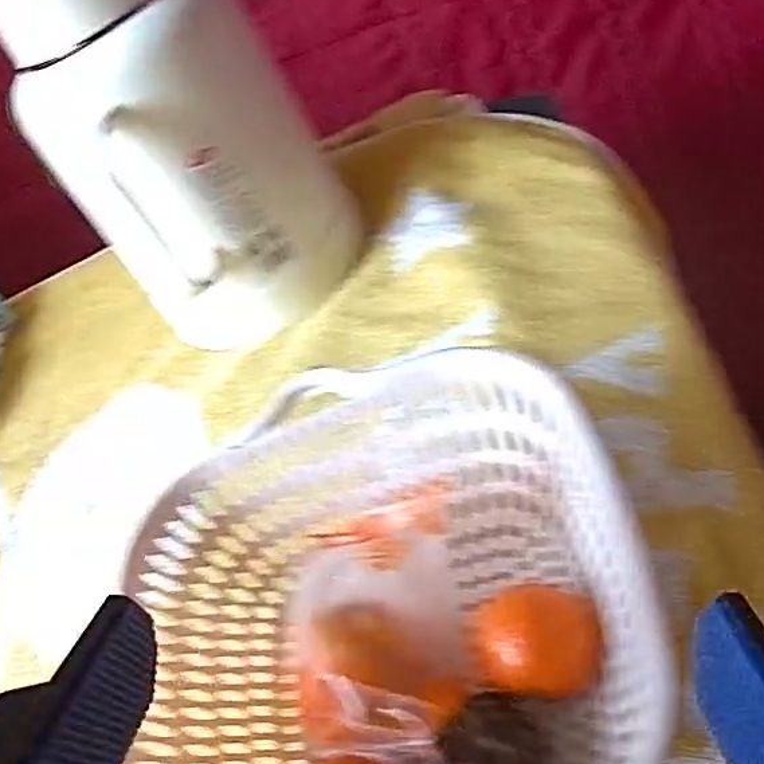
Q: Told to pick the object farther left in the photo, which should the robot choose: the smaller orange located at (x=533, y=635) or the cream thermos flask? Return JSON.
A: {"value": "the cream thermos flask"}
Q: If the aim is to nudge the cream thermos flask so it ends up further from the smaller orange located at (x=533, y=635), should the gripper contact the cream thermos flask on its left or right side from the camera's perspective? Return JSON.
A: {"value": "right"}
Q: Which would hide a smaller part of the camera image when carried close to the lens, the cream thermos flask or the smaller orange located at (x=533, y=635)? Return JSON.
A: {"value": "the smaller orange"}
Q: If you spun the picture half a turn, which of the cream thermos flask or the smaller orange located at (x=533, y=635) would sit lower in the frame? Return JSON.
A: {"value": "the cream thermos flask"}
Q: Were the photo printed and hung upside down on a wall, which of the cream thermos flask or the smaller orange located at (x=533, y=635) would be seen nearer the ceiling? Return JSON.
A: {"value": "the smaller orange"}
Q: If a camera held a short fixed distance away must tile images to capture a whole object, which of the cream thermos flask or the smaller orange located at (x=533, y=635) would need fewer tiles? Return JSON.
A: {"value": "the smaller orange"}
